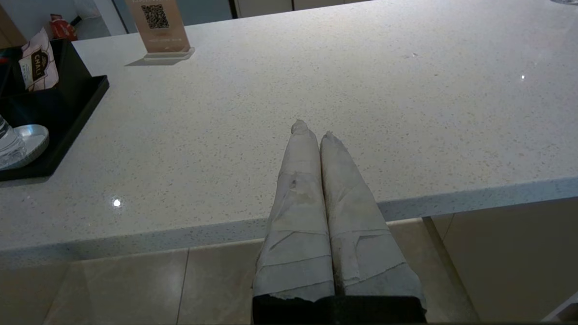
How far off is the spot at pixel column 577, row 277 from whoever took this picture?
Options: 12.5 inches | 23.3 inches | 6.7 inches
23.3 inches
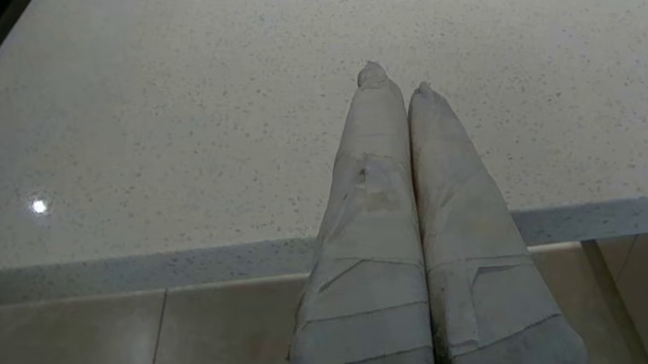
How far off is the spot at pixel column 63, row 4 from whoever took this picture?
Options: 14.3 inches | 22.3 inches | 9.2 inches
22.3 inches
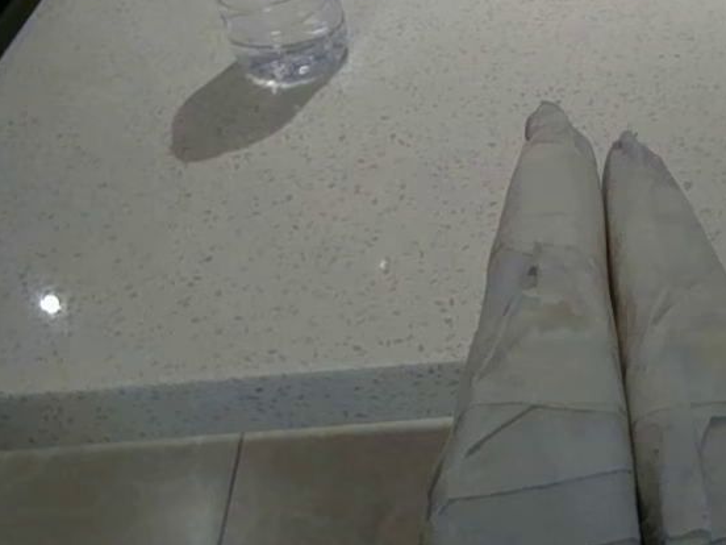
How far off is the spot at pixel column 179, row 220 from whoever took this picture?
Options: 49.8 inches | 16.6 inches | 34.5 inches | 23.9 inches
16.6 inches
